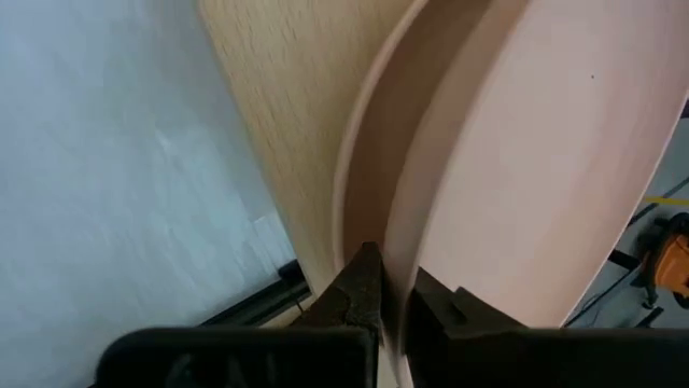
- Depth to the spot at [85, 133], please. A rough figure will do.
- About 21cm from the camera.
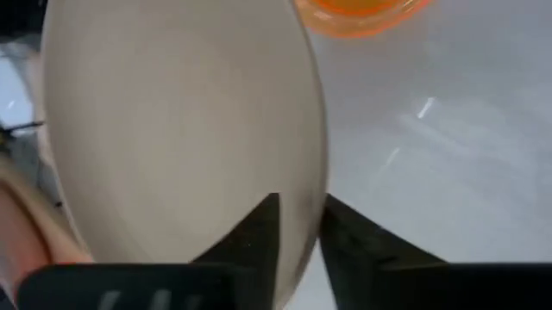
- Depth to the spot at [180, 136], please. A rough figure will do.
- About 15cm from the camera.
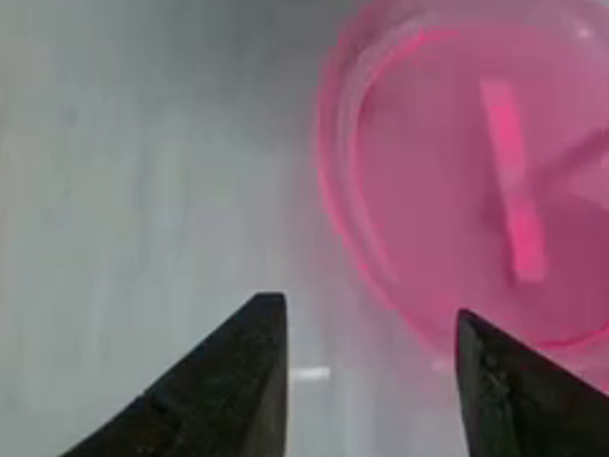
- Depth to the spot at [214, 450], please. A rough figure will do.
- About 7cm from the camera.
